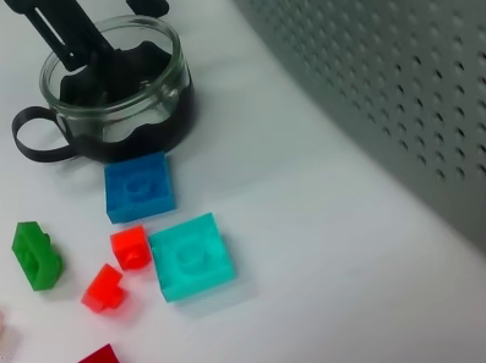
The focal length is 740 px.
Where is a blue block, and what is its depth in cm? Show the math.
Position in the image: (138, 187)
Edges: (105, 196), (171, 180)
Apparent size = sqrt((171 - 105)**2 + (196 - 180)**2) = 68 px
Real size ~ 3.3 cm
Depth = focal length * real size / apparent size = 740 * 3.3 / 68 = 35.9 cm
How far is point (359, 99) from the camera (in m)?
0.319
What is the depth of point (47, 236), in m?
0.355
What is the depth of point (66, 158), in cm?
39.7
